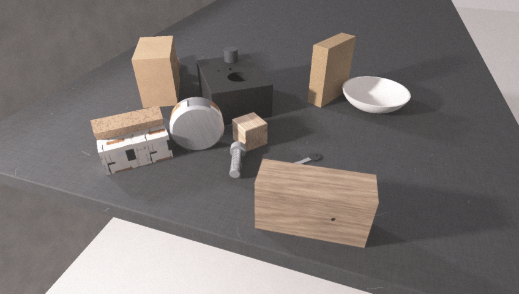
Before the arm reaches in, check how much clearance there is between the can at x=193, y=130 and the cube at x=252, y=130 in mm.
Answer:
15 mm
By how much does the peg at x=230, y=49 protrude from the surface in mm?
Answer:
24 mm
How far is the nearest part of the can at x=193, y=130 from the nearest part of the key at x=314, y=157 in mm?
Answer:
122 mm
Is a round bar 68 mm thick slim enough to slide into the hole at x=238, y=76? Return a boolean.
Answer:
false
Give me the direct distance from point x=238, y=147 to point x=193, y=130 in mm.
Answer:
75 mm
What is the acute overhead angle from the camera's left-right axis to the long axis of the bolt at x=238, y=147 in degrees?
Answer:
88 deg
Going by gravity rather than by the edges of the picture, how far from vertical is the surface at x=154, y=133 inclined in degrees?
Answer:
90 deg
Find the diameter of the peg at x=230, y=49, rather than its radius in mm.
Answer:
28 mm
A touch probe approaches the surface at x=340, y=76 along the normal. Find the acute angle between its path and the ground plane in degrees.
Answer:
0 deg
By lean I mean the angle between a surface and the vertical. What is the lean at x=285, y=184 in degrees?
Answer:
90 deg
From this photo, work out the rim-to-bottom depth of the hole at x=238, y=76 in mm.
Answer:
14 mm
